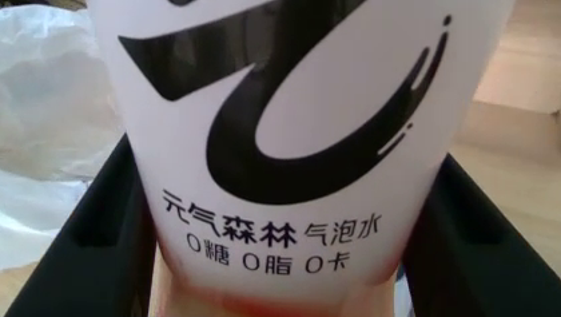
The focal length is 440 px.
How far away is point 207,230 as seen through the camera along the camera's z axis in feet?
0.255

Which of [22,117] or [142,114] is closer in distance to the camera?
[142,114]

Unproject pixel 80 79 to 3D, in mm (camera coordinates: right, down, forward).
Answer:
(-227, -89, 474)

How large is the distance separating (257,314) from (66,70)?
453 mm

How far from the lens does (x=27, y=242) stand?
0.280m

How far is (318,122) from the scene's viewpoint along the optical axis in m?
0.062

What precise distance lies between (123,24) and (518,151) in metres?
0.480

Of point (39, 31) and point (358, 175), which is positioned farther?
point (39, 31)

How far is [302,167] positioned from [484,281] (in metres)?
0.037

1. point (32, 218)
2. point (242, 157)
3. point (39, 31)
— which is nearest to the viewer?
point (242, 157)

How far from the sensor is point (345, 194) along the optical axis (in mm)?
71

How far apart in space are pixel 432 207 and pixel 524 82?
521 mm

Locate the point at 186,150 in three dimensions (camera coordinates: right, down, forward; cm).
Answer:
(-1.5, -0.1, 6.8)

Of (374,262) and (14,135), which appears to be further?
(14,135)

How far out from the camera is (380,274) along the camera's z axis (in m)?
0.092

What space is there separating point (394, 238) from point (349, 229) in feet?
0.049

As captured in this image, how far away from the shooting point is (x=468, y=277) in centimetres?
7.7

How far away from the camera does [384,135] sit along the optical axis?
0.215 feet

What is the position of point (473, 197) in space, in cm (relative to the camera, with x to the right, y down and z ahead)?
(3.9, 0.8, 9.3)

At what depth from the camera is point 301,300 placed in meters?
0.087

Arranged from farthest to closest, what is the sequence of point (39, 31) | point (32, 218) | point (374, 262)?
1. point (39, 31)
2. point (32, 218)
3. point (374, 262)

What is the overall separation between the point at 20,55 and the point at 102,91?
0.321 ft

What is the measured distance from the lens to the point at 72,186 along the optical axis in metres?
0.326
